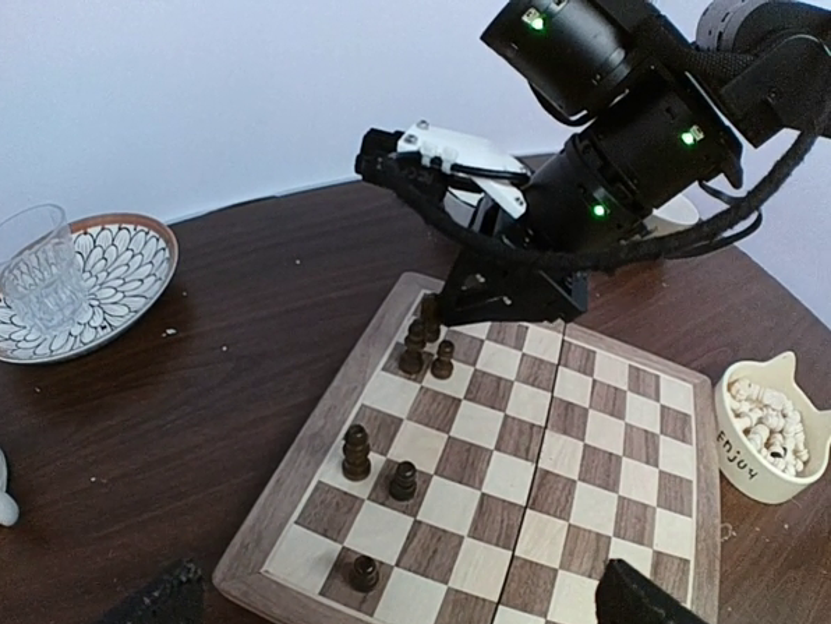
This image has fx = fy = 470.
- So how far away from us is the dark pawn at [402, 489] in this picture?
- 251 mm
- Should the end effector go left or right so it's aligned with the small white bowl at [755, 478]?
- right
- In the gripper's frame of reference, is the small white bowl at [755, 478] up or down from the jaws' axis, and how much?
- down 121 mm
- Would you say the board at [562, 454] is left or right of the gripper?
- right
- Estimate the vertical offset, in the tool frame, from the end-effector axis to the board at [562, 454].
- down 93 mm
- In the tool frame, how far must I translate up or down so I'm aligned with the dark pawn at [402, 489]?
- down 87 mm
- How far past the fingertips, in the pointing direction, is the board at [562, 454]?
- 169 mm
